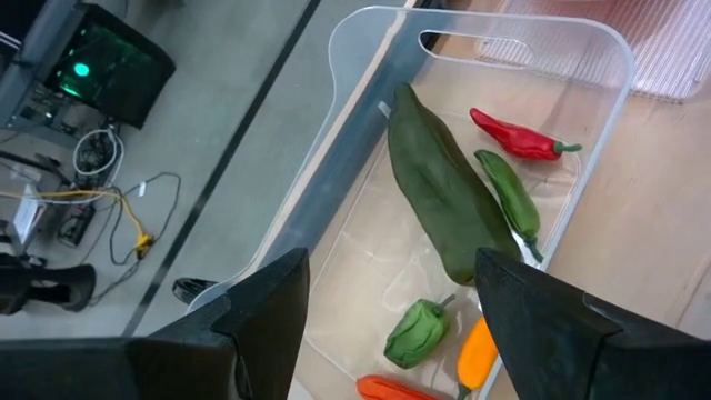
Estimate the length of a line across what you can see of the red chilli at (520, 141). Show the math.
Real span ≈ 1.6 cm
Opposite edges: (516, 155), (526, 127)
Span in pixels = √((526 - 516)² + (155 - 127)²) = 30 px
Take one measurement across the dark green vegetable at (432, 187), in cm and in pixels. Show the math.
Real span ≈ 3.8 cm
Opposite edges: (407, 201), (470, 166)
Span in pixels = √((470 - 407)² + (201 - 166)²) = 72 px
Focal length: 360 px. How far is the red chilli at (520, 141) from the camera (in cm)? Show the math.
Depth = focal length · real span / span in pixels = 360 · 1.6 / 30 = 19.2 cm
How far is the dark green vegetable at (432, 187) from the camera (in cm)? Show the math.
Depth = focal length · real span / span in pixels = 360 · 3.8 / 72 = 19.0 cm
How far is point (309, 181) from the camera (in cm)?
24.4
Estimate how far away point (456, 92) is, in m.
0.238
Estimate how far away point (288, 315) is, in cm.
8.5
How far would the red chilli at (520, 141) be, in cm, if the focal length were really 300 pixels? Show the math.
Depth = focal length · real span / span in pixels = 300 · 1.6 / 30 = 16.0 cm
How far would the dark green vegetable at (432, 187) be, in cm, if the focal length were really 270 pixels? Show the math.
Depth = focal length · real span / span in pixels = 270 · 3.8 / 72 = 14.2 cm
